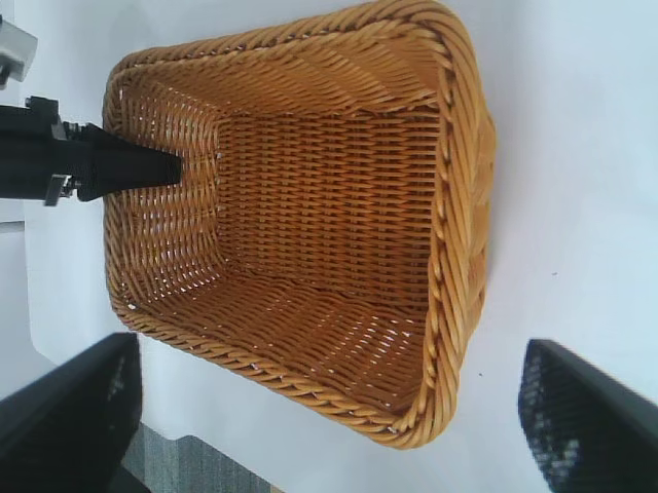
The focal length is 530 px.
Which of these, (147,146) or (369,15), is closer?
(369,15)

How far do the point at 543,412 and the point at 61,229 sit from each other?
0.60 m

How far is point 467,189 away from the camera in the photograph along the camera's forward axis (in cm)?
19.9

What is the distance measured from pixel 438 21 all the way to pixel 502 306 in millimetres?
158

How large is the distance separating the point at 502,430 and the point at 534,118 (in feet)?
0.56

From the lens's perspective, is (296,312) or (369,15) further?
(296,312)

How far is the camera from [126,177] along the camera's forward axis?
349mm

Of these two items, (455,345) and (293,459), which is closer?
(455,345)

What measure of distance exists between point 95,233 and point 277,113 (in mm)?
282

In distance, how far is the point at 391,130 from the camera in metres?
0.32

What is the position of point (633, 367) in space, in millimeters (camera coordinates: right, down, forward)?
(143, 63, 252)

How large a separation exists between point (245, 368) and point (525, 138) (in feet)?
0.65

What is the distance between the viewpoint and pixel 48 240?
613 millimetres

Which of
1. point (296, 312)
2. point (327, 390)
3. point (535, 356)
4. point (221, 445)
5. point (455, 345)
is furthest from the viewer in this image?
point (221, 445)

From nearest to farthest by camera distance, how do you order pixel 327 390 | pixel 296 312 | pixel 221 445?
pixel 327 390, pixel 296 312, pixel 221 445

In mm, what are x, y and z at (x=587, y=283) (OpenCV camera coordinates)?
(126, 24, 262)

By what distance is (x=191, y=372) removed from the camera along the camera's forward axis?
18.29 inches

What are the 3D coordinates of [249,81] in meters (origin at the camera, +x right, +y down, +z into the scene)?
(-0.049, -0.091, 0.314)

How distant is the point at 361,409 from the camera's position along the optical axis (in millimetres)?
239

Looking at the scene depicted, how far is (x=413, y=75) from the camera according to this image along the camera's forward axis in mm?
263

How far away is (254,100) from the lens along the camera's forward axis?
13.80 inches

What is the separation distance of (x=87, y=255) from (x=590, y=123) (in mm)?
493

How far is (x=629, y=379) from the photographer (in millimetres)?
253
